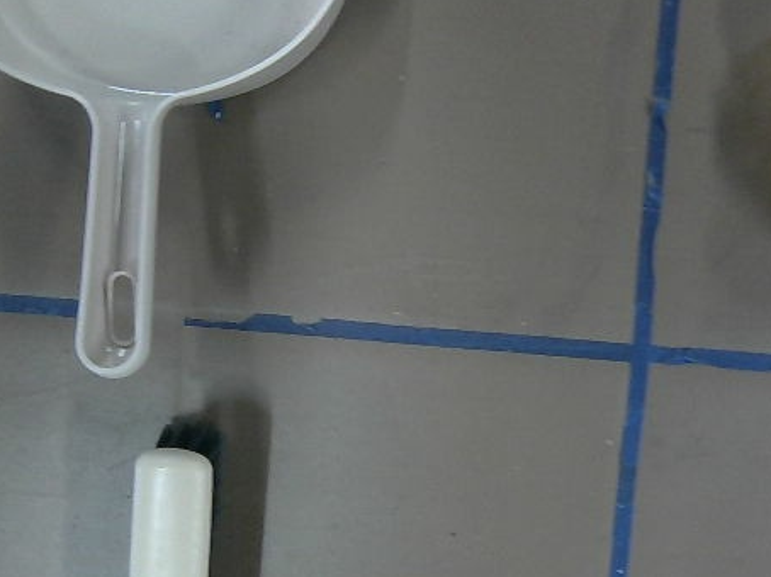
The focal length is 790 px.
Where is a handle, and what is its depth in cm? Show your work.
Location: (124, 160)
Edges: (111, 377), (126, 103)
Size in pixels = √((126 - 111)² + (377 - 103)²) = 274 px
Real size ≈ 12.9 cm
Distance from the camera = focal length × real size / size in pixels = 790 × 12.9 / 274 = 37.2 cm
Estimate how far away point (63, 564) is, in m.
0.45
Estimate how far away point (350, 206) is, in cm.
42.7
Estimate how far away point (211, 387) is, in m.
0.44
